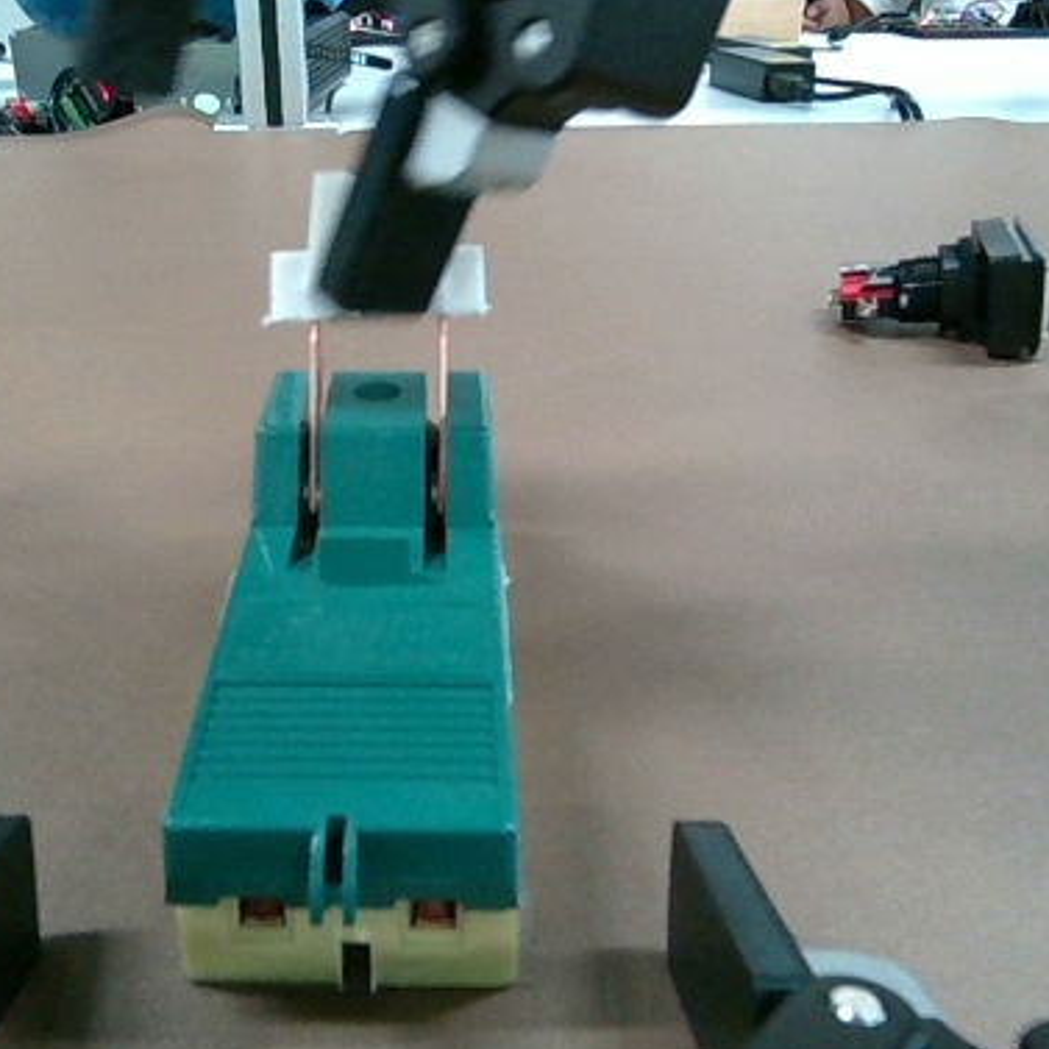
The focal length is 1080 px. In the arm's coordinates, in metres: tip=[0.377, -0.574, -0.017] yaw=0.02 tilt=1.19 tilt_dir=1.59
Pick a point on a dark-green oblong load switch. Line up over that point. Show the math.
Dark-green oblong load switch: at (346, 713)
Going straight down, the gripper lands at: (350, 884)
Error right in the picture ≈ 0.001 m
Error up in the picture ≈ -0.003 m
Picture right, in the arm's axes = (cos(yaw), sin(yaw)) = (cos(0.02), sin(0.02)) = (1.000, 0.020)
Picture up, in the arm's axes = (-sin(yaw), cos(yaw)) = (-0.020, 1.000)
Move = error right · picture right + error up · picture up = 0.001 · (1.000, 0.020) + (-0.003) · (-0.020, 1.000) = (0.001, -0.003) m
New position = tip + move = (0.377, -0.574) + (0.001, -0.003) = (0.378, -0.577) m
Length of the move = √(0.001² + (-0.003)²) = 0.003 m
Lined up before moving (within 0.02 m)? 0.003 < 0.02, so yes
